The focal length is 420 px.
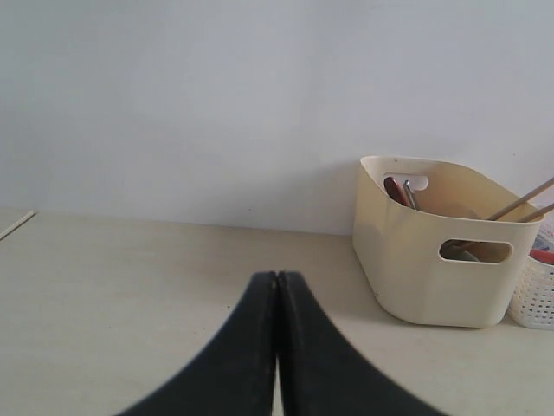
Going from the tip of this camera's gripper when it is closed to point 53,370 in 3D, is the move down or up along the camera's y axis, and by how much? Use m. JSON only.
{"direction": "down", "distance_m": 0.132}

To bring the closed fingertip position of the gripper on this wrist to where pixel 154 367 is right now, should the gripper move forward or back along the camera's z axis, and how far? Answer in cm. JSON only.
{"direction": "forward", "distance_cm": 28.3}

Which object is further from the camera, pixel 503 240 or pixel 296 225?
pixel 296 225

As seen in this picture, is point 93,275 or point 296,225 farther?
point 296,225

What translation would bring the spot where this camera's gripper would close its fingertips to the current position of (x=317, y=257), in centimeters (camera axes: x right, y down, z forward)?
(6.0, 6.9, 50.3)

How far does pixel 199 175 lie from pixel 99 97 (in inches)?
7.07

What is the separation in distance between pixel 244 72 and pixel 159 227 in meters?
0.276

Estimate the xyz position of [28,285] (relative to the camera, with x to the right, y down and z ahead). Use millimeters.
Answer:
(-291, 114, 507)

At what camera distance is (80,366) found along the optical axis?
1.302 ft

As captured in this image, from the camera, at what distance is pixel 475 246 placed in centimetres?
52.1

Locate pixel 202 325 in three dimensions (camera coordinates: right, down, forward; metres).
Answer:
(-0.078, 0.148, 0.463)

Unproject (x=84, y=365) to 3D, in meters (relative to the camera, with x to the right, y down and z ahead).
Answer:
(-0.177, 0.163, 0.398)

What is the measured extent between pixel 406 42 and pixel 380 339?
0.387 m

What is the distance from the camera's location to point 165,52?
590mm

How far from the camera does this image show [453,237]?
0.443 meters

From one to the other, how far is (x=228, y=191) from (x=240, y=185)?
22 mm

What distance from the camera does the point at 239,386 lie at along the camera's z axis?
0.065 m

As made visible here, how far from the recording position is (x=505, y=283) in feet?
1.556

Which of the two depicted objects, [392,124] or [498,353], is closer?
[498,353]

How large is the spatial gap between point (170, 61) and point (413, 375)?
0.488m

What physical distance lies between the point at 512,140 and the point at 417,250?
0.303 m

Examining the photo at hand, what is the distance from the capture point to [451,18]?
57.2 cm

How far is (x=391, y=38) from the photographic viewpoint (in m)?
0.582

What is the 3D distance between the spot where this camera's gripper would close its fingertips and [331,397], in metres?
0.058

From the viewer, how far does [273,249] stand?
0.638m
